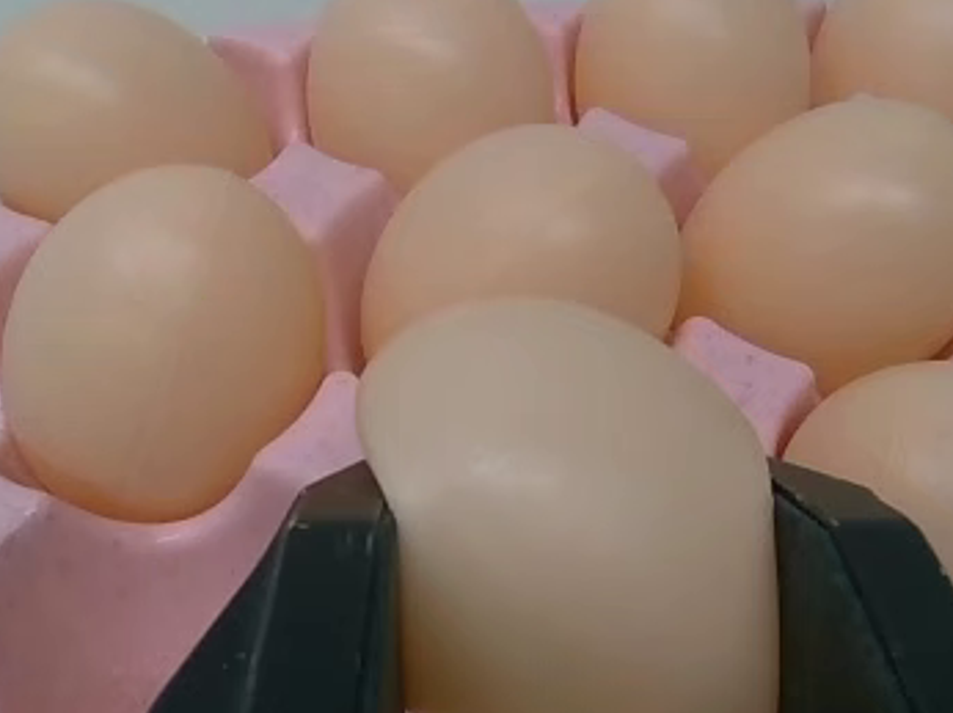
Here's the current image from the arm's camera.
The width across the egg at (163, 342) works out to 0.042 m.
